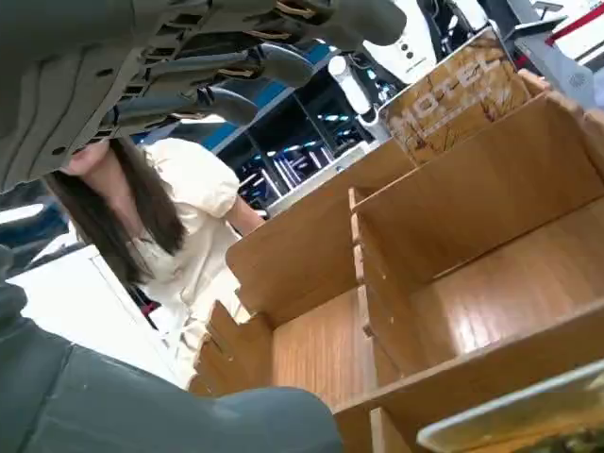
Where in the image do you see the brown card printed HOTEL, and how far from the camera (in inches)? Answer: (459,92), 6.5 in
